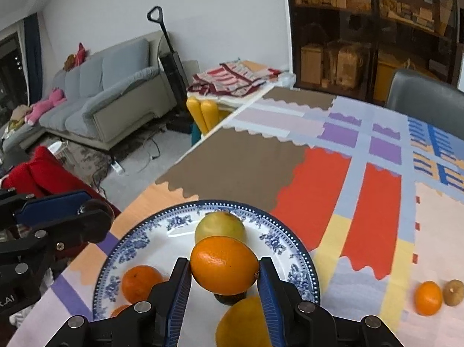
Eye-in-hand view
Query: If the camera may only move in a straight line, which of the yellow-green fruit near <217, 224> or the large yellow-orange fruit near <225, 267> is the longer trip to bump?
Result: the yellow-green fruit
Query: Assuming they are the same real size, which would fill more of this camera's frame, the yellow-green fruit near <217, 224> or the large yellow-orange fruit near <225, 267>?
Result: the large yellow-orange fruit
